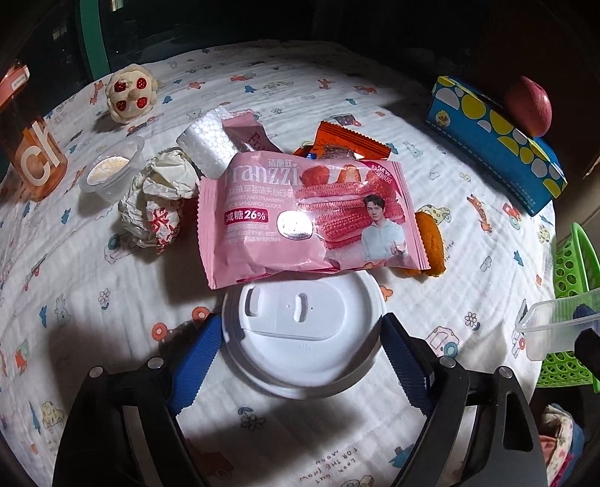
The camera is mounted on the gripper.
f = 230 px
* **the crumpled paper ball at pixel (157, 198) depth (from camera):** 10.5 centimeters
* **the pink snack wrapper at pixel (308, 213) depth (from camera):** 11.9 centimeters
* **the white cup lid at pixel (303, 333) depth (from camera):** 10.7 centimeters
